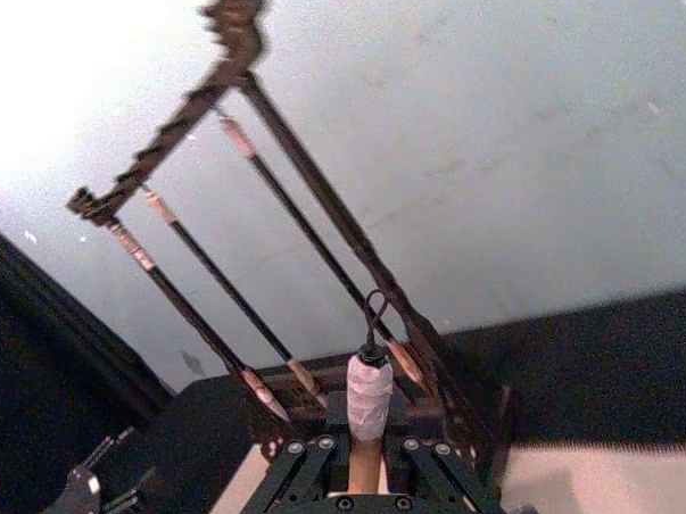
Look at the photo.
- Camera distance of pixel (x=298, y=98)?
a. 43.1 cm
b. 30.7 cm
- a.
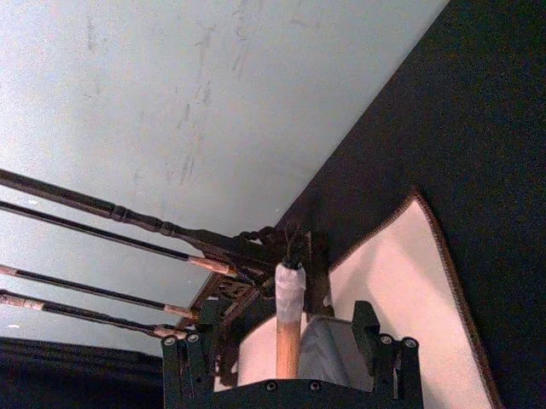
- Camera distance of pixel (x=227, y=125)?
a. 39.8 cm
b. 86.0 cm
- a.
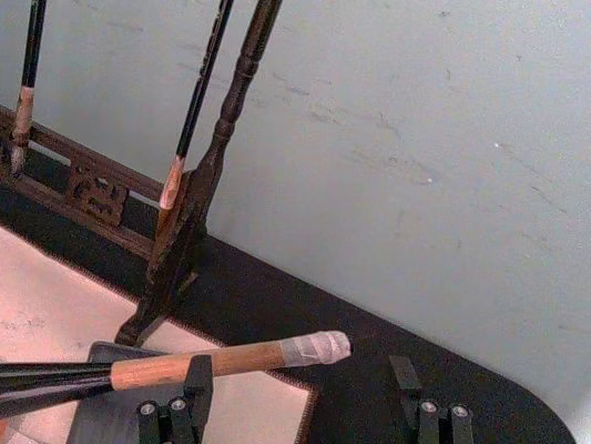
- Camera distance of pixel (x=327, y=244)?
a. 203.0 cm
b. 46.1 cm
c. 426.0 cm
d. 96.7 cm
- b.
